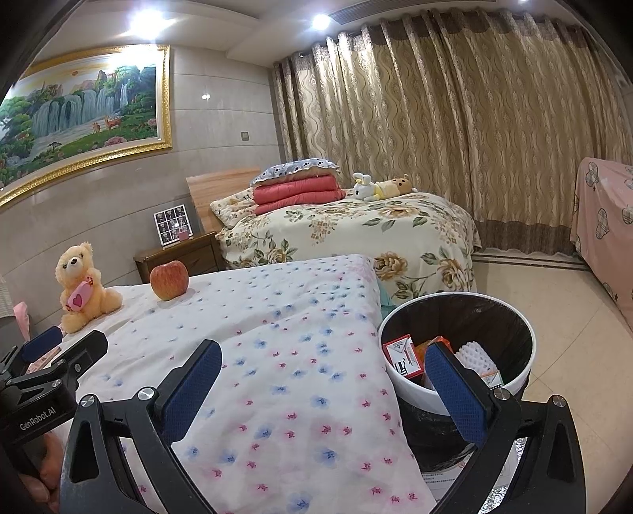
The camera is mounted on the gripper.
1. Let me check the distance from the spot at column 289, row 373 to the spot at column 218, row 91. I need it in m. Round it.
Roughly 2.5 m.
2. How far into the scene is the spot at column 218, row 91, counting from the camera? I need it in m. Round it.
Roughly 1.6 m.
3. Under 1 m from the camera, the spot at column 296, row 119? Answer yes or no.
No.
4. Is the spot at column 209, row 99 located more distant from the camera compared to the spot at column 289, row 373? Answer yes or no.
Yes.
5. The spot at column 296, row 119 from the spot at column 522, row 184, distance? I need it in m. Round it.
Roughly 2.2 m.
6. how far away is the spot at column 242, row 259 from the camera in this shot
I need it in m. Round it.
Roughly 1.4 m.
